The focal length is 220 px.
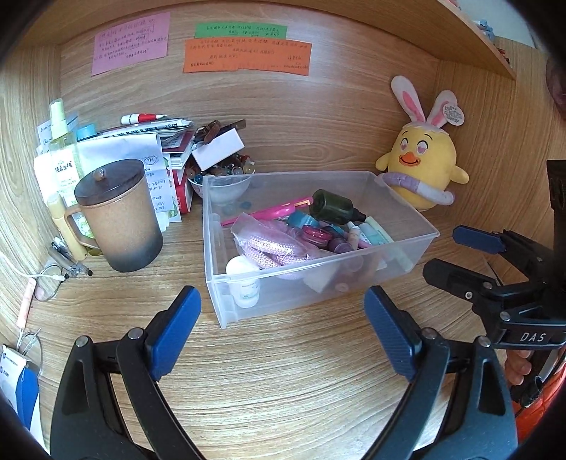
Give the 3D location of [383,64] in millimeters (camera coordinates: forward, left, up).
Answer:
(303, -198, 326)

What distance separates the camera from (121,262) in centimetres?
20.1

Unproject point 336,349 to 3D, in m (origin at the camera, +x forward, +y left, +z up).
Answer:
(0.179, -0.051, -0.114)

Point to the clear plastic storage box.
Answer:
[320,268]

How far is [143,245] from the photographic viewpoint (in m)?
0.211

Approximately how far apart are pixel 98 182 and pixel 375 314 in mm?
258

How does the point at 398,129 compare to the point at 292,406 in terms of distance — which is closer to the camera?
the point at 292,406

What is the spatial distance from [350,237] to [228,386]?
21.1 centimetres

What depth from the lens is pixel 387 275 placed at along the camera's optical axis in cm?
23.9

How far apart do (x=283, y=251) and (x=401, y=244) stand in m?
0.120

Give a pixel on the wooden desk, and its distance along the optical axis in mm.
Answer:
[283, 371], 160 mm

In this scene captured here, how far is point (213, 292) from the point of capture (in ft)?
0.475

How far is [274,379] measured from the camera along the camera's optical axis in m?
0.153

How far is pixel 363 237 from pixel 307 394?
20.9 cm

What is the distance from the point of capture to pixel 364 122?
386 millimetres

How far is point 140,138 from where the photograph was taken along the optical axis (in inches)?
7.28

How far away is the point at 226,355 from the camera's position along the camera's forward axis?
0.545ft

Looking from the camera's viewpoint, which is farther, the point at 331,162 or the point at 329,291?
the point at 331,162

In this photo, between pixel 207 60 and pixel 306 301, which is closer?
pixel 306 301
